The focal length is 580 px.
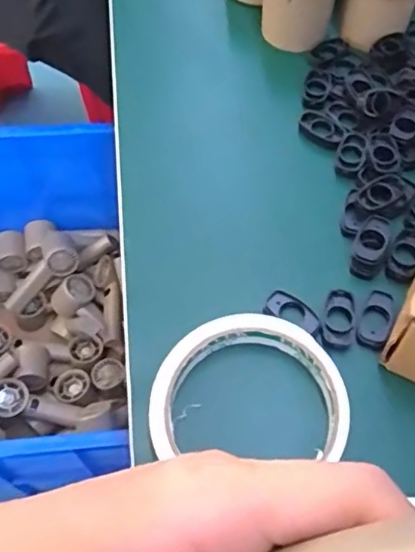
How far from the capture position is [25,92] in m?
1.341

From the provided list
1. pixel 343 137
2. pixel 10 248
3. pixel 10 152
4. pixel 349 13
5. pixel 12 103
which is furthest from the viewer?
pixel 12 103

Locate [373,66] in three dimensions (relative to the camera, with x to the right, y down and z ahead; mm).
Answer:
(118, -149, 400)

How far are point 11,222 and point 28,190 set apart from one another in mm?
85

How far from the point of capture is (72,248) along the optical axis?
38.14 inches

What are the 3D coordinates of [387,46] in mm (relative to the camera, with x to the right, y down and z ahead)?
(128, -163, 398)

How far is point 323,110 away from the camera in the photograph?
0.380 meters

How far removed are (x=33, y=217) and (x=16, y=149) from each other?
0.155 m

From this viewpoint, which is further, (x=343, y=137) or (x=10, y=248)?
(x=10, y=248)

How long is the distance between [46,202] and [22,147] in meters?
0.127

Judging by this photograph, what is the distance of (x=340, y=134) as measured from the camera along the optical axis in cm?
36.9

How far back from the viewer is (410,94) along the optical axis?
376 millimetres

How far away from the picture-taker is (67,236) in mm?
982

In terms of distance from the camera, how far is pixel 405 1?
0.388 m

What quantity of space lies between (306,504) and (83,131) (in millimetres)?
823

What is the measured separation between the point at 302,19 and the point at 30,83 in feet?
3.535

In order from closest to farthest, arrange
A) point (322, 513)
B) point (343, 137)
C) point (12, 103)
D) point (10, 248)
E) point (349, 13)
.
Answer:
point (322, 513), point (343, 137), point (349, 13), point (10, 248), point (12, 103)

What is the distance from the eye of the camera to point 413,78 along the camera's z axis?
38.5 cm

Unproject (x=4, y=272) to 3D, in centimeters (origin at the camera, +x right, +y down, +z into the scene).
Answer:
(-35.4, -0.7, 104.6)

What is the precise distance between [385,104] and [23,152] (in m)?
0.672

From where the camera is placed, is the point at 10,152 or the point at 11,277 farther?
the point at 11,277

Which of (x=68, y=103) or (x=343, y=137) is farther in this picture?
(x=68, y=103)

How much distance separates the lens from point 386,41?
39.9 centimetres
